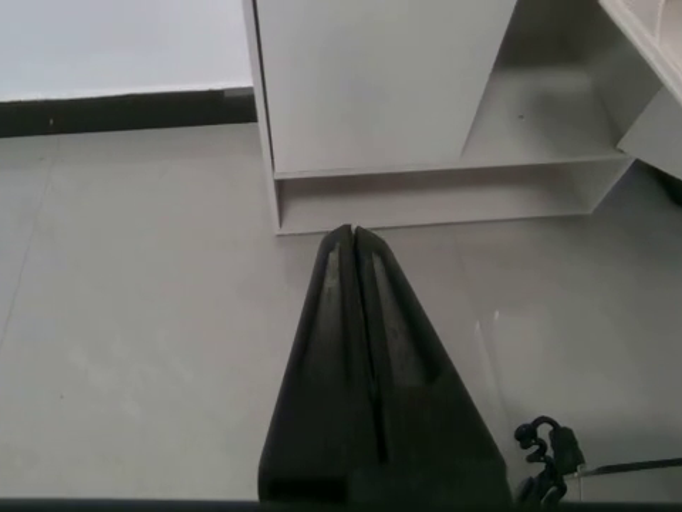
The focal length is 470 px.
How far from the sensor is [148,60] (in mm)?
612

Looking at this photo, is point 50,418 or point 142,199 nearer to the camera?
point 50,418

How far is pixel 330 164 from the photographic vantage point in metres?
0.500

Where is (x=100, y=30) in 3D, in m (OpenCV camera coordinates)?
(-0.304, -0.284, 0.570)

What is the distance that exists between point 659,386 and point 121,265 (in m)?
0.654

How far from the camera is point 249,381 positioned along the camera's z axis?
0.509 m

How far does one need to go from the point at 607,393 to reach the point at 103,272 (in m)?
0.612

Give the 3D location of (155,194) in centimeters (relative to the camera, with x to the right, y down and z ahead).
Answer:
(-25.8, -8.5, 63.1)

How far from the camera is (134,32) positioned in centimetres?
57.8

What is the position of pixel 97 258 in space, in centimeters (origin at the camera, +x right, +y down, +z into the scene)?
(-31.3, 0.3, 57.6)

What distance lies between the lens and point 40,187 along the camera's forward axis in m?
0.625

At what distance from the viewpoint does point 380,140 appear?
48.1 centimetres

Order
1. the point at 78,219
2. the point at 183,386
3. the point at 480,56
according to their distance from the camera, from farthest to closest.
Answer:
the point at 78,219 → the point at 183,386 → the point at 480,56

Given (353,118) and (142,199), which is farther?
(142,199)

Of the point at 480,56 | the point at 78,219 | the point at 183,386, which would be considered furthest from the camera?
the point at 78,219

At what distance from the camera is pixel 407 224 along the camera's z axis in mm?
619

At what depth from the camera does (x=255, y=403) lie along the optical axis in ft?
1.634

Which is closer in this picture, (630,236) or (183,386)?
(183,386)

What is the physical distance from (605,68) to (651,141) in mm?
108

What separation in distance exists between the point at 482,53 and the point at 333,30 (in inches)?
5.34

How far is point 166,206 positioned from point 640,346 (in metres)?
0.617

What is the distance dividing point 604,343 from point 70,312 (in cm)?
63.7

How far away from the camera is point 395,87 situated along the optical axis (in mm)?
430
